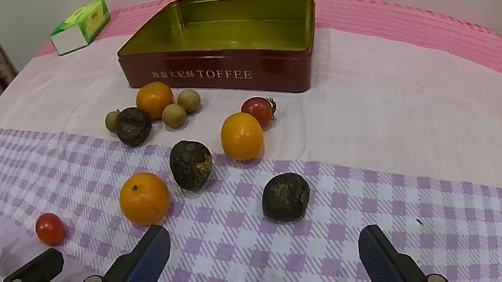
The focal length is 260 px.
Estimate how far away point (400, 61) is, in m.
0.301
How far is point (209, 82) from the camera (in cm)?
27.3
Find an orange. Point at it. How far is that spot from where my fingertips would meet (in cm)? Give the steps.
Where the fingertips would meet: at (266, 228), depth ≈ 12.9 cm
Orange: at (241, 131), depth ≈ 20.5 cm
Forward = object depth - fingertip depth = 20.5 - 12.9 = 7.6 cm
Right of the fingertips ≈ -1.9 cm
Down from the fingertips ≈ -5.6 cm
Straight-line distance = √(forward² + right² + down²) = √(7.6² + (-1.9)² + (-5.6)²) = 9.6 cm
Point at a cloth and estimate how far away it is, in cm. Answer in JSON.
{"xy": [422, 131], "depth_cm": 23.0}
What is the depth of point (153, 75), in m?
0.275
